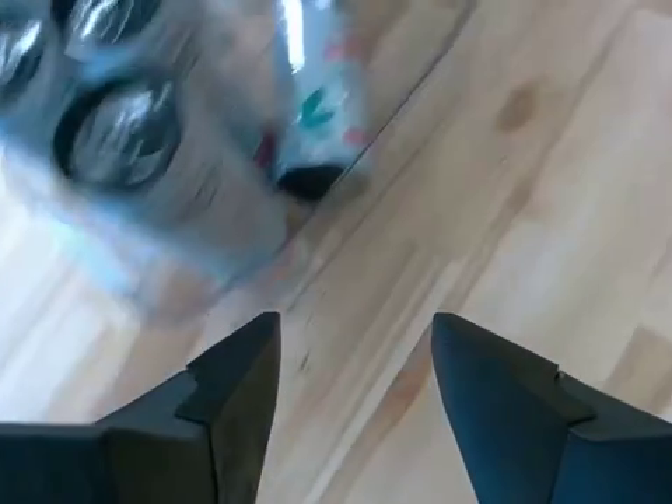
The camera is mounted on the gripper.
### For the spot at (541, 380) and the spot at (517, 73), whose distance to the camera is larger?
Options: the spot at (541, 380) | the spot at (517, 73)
the spot at (517, 73)

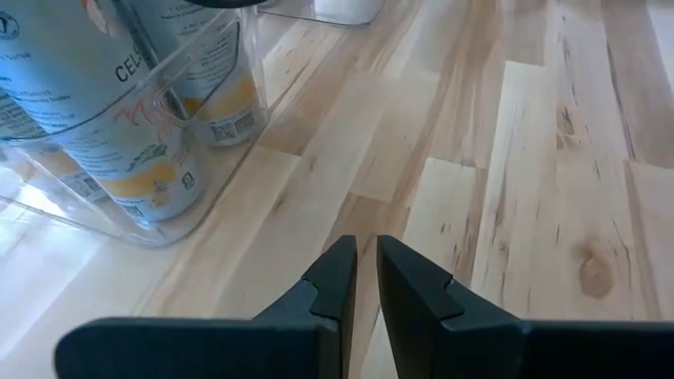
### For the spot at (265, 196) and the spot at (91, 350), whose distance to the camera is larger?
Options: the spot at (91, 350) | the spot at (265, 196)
the spot at (265, 196)

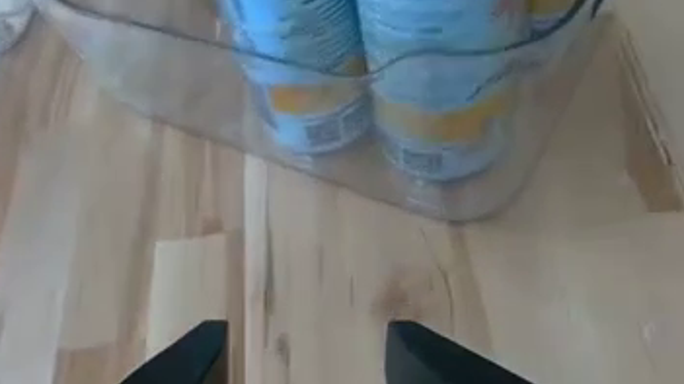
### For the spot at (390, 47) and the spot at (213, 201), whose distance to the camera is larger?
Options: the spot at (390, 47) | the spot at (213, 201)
the spot at (213, 201)

